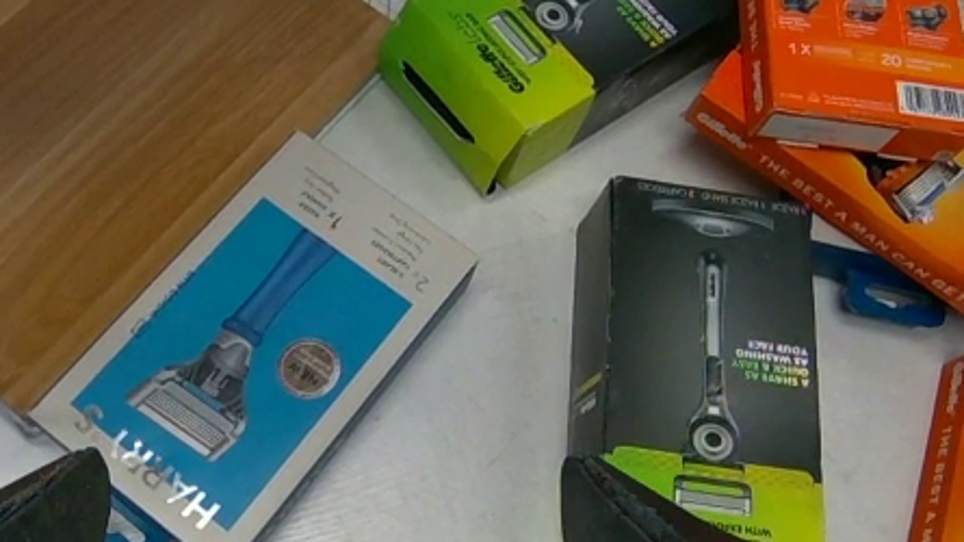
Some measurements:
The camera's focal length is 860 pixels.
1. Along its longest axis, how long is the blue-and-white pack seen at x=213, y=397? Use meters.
About 0.192 meters.
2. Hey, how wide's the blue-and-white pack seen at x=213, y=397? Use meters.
About 0.110 meters.
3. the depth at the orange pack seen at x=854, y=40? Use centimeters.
About 39.8 centimeters.
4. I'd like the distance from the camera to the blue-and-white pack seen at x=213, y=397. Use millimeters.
About 375 millimeters.
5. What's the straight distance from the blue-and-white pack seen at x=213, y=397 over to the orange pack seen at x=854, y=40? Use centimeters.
About 34.3 centimeters.
